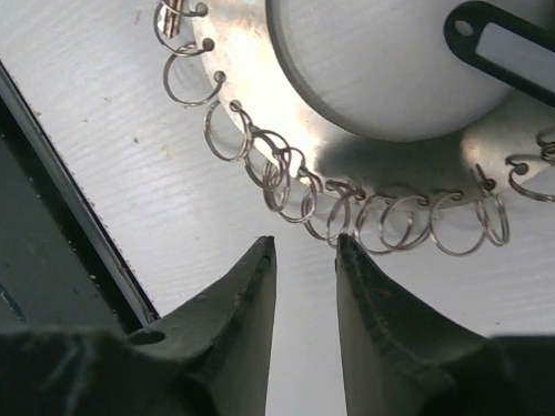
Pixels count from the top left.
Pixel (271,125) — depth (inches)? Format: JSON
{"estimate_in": 7.0}
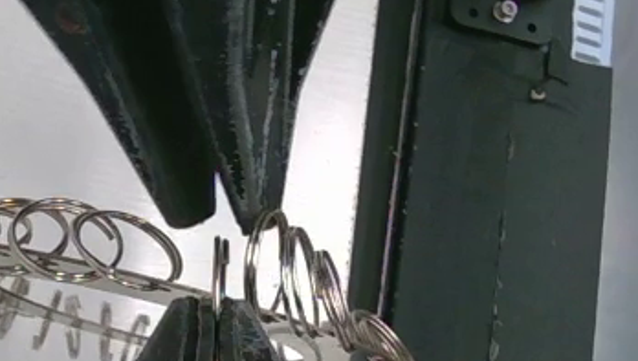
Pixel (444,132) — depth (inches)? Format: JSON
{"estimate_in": 19.1}
